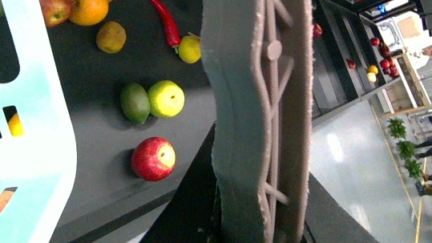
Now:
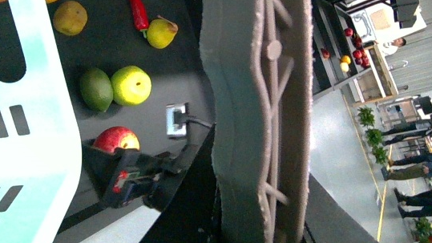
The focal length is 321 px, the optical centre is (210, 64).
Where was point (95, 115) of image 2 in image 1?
[134, 127]
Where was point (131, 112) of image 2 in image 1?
[167, 124]
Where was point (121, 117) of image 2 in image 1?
[157, 128]
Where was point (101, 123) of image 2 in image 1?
[139, 133]
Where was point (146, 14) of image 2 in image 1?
[177, 31]
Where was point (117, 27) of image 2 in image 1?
[152, 44]
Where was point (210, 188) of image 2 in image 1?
on the gripper
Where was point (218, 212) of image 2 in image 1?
on the gripper
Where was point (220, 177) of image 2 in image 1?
on the gripper
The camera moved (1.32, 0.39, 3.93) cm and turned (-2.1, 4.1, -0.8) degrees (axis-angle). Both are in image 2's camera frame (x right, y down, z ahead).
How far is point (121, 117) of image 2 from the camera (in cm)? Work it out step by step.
Same point in image 1: (157, 128)
Lens distortion: small
Corrected for the turn = (157, 128) rotated by (2.1, -4.1, 0.8) degrees = (133, 116)
Parallax in x = 133 - 121 = 12 px
Pixels from centre = 133 - 210 = -77 px
Depth = (focal length * move right - pixels from centre * move ahead) / parallax = (321 * 1.32 - (-77) * 3.93) / 12 = (423.72 - (-302.61)) / 12 = 726.33 / 12 = 60.5 cm
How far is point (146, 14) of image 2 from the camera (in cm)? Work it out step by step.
Same point in image 1: (177, 31)
Lens distortion: small
Corrected for the turn = (177, 31) rotated by (2.1, -4.1, 0.8) degrees = (154, 18)
Parallax in x = 154 - 146 = 8 px, too small to triangulate
Depth ≈ 73.8 cm
